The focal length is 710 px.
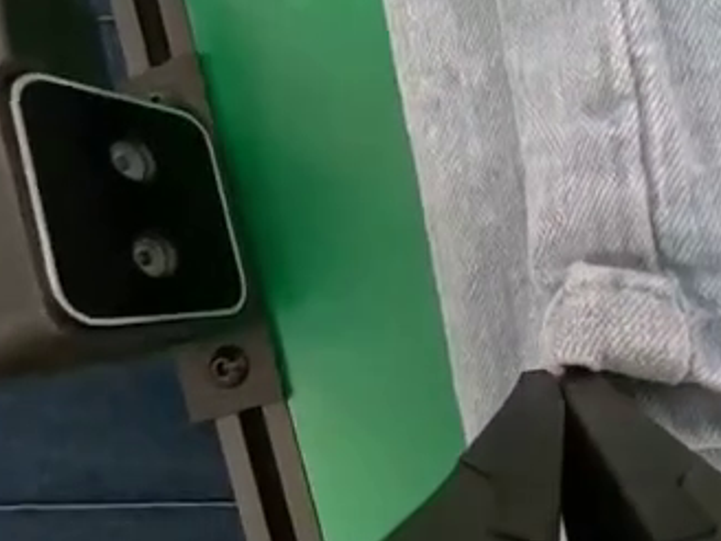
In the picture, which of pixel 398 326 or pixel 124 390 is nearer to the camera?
pixel 398 326

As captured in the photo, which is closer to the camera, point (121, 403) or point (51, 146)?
point (51, 146)

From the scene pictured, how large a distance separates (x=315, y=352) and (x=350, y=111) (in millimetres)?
52

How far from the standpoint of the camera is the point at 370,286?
0.504ft

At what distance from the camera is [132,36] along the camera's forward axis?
17.7 centimetres

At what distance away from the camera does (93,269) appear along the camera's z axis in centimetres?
12.3

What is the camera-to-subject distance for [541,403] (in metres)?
0.086

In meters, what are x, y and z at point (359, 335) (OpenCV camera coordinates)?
(0.000, 0.014, 0.154)

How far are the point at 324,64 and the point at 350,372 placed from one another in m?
0.066

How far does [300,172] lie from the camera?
0.529 ft

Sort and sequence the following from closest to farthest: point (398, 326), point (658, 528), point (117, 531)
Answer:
point (658, 528)
point (398, 326)
point (117, 531)

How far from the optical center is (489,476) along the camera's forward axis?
0.068m

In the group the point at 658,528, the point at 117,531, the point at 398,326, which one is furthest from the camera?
the point at 117,531

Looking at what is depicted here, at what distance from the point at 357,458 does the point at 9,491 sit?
0.970 ft

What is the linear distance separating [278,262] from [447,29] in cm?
6.2

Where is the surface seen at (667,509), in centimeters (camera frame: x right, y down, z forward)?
(2.7, 2.2, 6.0)

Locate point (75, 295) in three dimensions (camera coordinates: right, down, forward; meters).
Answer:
(-0.043, 0.004, 0.119)

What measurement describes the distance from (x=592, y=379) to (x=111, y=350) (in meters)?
0.079

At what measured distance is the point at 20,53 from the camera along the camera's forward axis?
0.133 metres

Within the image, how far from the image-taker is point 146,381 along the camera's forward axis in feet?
1.235

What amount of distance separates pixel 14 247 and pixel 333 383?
65mm

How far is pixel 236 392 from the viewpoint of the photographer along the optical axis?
0.161 m

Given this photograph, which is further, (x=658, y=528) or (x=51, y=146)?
(x=51, y=146)
